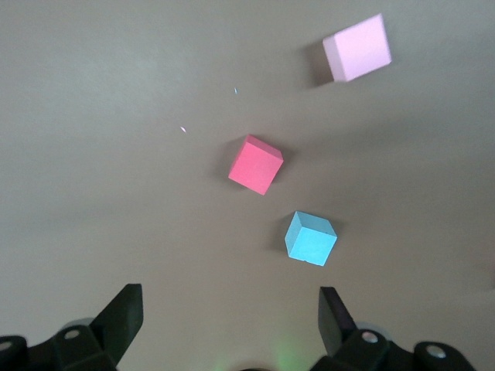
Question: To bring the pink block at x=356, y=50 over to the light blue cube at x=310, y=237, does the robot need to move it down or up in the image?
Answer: down

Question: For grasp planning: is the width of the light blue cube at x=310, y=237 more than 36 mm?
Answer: yes

